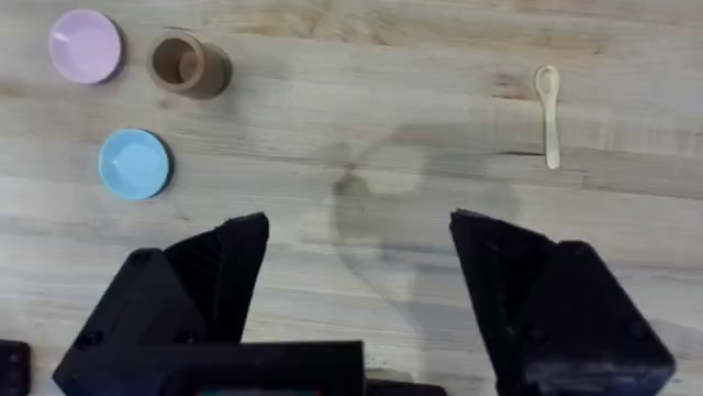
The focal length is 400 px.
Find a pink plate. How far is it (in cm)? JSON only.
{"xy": [84, 39], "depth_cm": 43.9}
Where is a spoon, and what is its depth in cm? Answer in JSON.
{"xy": [547, 78], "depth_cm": 43.7}
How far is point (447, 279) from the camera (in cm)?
45.9
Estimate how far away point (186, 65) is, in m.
0.43
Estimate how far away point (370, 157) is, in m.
0.45
